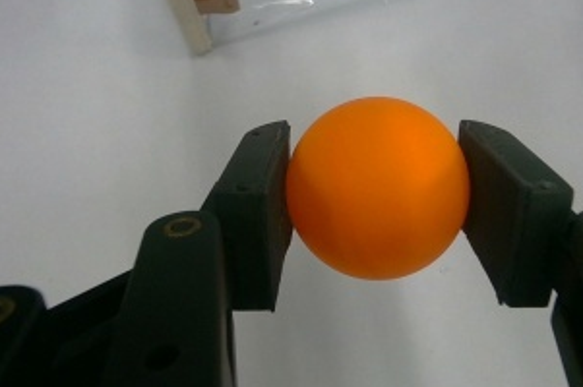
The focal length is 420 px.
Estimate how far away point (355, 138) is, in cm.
8.8
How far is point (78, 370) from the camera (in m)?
0.062
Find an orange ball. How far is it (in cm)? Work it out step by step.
Pixel: (376, 184)
Opposite edges: (287, 187), (467, 187)
Size in pixels = 467 - 287 = 180 px
True size ~ 3.9 cm
Distance = focal length * true size / size in pixels = 420 * 3.9 / 180 = 9.1 cm
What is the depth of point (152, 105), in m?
0.207
